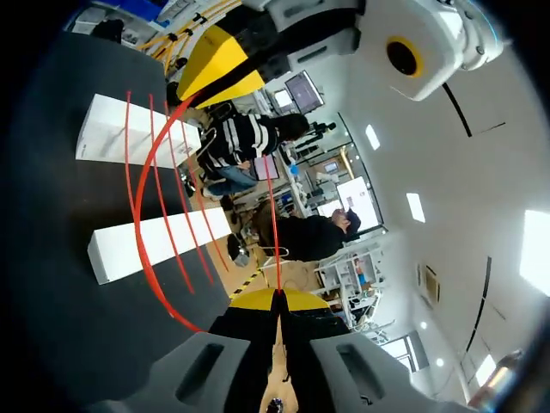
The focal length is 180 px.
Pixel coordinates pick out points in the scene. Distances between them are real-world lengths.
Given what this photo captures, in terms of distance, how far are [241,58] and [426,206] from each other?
3488 mm

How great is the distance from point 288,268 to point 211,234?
2730 millimetres

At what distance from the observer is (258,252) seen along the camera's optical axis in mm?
2202

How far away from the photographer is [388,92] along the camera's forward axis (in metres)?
2.121

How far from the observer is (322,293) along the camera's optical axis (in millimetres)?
4014

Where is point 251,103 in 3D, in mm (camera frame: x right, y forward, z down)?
(-450, 2499, -1699)

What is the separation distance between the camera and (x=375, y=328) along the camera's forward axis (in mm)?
2017

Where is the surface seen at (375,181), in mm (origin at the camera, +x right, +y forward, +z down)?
(2998, 5089, -902)

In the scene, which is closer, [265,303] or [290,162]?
[265,303]

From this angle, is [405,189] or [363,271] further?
[363,271]

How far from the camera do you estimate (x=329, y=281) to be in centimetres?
435.4

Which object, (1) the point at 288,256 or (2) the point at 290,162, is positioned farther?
(2) the point at 290,162

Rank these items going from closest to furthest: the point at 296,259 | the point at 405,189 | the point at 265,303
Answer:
the point at 265,303
the point at 296,259
the point at 405,189

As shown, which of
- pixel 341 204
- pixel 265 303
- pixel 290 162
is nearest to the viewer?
pixel 265 303

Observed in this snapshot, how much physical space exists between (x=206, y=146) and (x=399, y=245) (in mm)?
4695

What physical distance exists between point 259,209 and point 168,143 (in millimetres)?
1448

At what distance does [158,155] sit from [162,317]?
13.01 inches

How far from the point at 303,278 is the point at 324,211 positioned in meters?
1.797

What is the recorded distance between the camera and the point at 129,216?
0.855 feet

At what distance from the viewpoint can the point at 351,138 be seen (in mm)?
5122

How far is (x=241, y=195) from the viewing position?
82.94 inches

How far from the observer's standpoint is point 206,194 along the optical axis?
163.1 cm

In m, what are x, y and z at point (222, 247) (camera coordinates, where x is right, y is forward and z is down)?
(-0.541, 1.622, 0.344)
